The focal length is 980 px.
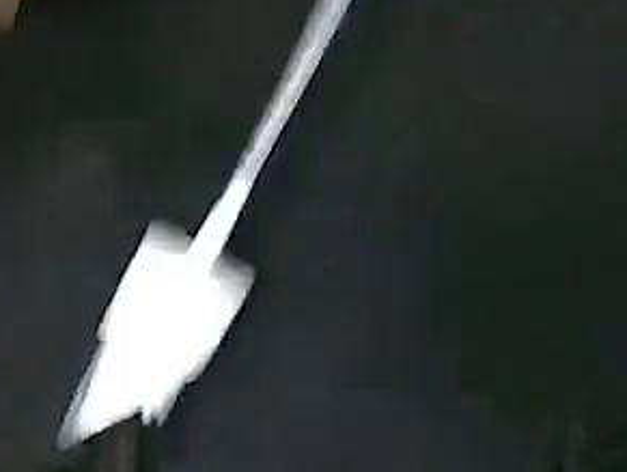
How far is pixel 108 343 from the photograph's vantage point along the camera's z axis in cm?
20.1

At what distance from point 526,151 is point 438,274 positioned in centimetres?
3.2

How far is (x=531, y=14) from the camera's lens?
0.21 metres

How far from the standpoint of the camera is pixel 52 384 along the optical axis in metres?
0.20

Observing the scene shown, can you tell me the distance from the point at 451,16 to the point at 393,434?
0.296 feet

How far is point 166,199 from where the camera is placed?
0.20 metres

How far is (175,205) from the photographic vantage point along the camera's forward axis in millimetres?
205

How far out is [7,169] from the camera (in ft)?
0.66

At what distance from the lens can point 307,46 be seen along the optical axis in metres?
0.21

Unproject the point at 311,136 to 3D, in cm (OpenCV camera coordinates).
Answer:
(-0.1, -2.1, 20.8)

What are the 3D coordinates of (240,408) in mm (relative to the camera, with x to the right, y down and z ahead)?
(-16, 37, 208)

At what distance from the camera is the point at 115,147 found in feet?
0.67

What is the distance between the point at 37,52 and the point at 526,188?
0.11m

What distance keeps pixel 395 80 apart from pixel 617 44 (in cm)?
4.9

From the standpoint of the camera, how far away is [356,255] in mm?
211

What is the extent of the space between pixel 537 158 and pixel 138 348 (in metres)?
0.09

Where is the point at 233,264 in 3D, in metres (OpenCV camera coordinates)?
(-0.017, 0.006, 0.207)

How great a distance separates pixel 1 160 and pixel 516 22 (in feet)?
0.37
